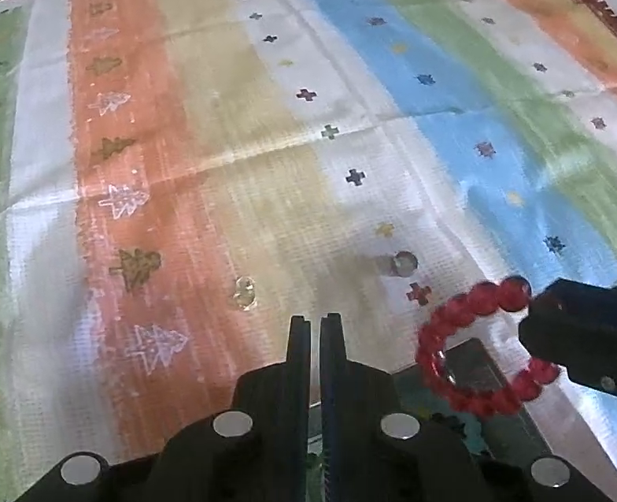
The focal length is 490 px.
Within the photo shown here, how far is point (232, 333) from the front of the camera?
325 millimetres

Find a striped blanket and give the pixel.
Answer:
(225, 135)

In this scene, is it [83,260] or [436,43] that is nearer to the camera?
[83,260]

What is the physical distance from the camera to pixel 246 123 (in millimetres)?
435

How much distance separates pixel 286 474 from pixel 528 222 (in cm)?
38.3

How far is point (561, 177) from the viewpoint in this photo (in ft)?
1.417

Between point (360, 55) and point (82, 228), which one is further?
point (360, 55)

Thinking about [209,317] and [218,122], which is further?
[218,122]

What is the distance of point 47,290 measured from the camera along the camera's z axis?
12.72 inches

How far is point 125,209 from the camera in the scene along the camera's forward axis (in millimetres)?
373

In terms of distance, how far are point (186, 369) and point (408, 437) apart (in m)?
0.251

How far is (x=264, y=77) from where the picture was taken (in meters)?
0.476

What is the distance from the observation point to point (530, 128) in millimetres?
469

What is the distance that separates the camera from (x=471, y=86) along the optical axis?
501 mm

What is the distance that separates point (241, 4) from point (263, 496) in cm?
61.3

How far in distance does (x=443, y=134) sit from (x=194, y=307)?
28.4 centimetres

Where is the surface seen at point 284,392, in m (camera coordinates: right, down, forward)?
(-0.005, 0.028, 0.093)

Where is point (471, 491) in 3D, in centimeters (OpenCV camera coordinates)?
(2.5, 3.7, 6.5)
